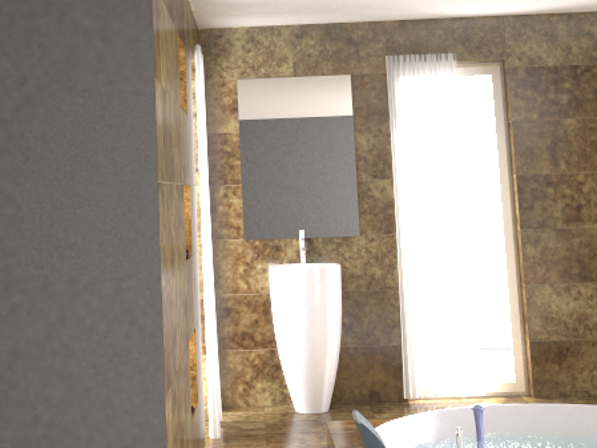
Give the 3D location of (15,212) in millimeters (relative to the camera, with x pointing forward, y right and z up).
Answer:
(3941, -973, 37)

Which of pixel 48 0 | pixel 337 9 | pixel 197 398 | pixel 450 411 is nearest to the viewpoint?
pixel 48 0

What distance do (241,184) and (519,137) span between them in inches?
73.9

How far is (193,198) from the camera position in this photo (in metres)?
6.27

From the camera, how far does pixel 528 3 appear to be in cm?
734

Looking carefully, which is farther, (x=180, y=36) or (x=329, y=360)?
(x=329, y=360)

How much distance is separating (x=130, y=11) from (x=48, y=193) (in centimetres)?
69

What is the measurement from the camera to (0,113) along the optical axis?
12.9ft

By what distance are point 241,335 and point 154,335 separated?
3.86m

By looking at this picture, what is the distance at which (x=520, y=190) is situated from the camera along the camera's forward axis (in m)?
7.86

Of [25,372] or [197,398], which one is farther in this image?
[197,398]

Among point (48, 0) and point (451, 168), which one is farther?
point (451, 168)

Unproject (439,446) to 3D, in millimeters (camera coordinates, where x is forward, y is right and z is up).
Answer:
(6137, 690, -1081)

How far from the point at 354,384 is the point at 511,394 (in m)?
1.04

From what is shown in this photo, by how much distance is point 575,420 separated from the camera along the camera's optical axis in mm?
6442

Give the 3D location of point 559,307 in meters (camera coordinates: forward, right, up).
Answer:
(7.88, 1.68, -0.51)

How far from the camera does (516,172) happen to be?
7.85m

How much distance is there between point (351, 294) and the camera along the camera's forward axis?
783 centimetres

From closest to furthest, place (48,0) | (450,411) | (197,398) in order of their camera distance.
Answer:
(48,0) < (197,398) < (450,411)

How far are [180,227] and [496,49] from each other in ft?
11.6

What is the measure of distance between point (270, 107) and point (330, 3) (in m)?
1.07

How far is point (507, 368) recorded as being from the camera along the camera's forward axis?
9.31m

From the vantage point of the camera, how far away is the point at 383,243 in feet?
25.7
